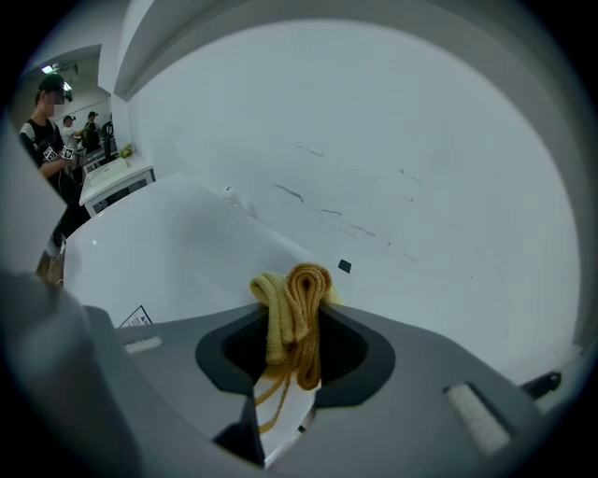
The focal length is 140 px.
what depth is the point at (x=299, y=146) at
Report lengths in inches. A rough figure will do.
10 in
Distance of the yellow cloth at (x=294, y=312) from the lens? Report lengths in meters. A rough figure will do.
0.08 m
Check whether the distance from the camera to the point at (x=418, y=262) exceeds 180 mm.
yes
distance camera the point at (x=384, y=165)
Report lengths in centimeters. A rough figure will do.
20 cm
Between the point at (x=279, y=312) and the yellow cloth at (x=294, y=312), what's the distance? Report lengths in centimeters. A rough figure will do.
1 cm
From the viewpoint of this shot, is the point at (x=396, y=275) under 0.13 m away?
no
